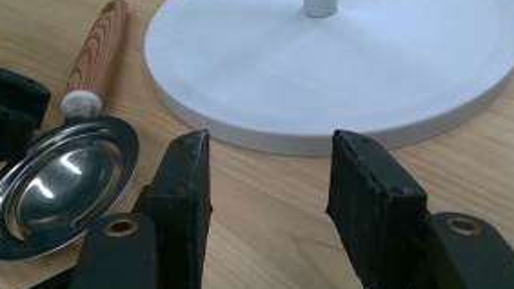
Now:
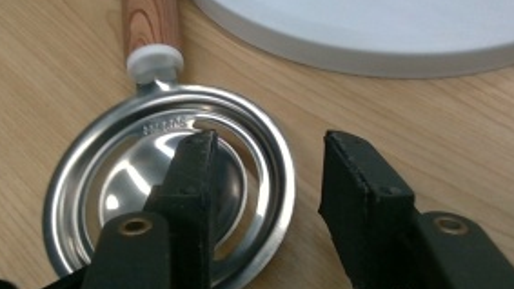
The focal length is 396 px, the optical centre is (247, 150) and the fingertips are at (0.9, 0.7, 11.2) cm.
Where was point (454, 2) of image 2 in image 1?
[378, 90]
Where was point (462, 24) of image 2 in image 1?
[383, 107]
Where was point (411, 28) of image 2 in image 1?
[342, 113]
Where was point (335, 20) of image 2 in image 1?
[278, 111]
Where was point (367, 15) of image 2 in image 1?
[306, 105]
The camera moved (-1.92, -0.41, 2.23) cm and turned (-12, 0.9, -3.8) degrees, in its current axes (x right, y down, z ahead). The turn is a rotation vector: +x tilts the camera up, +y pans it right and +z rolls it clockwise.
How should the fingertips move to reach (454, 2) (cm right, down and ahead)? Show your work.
Match in image 1: (378, 90)
Lens distortion: small
With the camera's turn undone = (378, 90) rotated by (12, -0.9, 3.8) degrees = (385, 11)
Parallax in x = 385 - 454 = -69 px
Pixels from centre = 385 - 247 = 138 px
Depth = (focal length · move right - pixels from centre · move ahead) / parallax = (396 · (-1.92) - 138 · 2.23) / (-69) = (-760.32 - 307.74) / (-69) = -1068.06 / (-69) = 15.5 cm
Right of the camera = (x - centre x) · depth / focal length = (454 - 247) · 15.5 / 396 = 8.1 cm
Down from the camera = (y - centre y) · depth / focal length = (2 - 150) · 15.5 / 396 = -5.8 cm
From the fingertips = (right, down, depth) - fingertips = (8.1, -5.8, 15.5) - (0.9, 0.7, 11.2) = (7.2, -6.5, 4.3) cm
Between the fingers? no
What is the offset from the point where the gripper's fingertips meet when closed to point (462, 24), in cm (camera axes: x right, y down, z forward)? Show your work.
Match in image 1: (383, 107)
Lens distortion: small
With the camera's turn undone = (383, 107) rotated by (12, -0.9, 3.8) degrees = (387, 30)
Parallax in x = 387 - 462 = -75 px
Pixels from centre = 387 - 247 = 140 px
Depth = (focal length · move right - pixels from centre · move ahead) / parallax = (396 · (-1.92) - 140 · 2.23) / (-75) = (-760.32 - 312.2) / (-75) = -1072.52 / (-75) = 14.3 cm
Right of the camera = (x - centre x) · depth / focal length = (462 - 247) · 14.3 / 396 = 7.8 cm
Down from the camera = (y - centre y) · depth / focal length = (24 - 150) · 14.3 / 396 = -4.6 cm
From the fingertips = (right, down, depth) - fingertips = (7.8, -4.6, 14.3) - (0.9, 0.7, 11.2) = (6.9, -5.3, 3.1) cm
Between the fingers? no
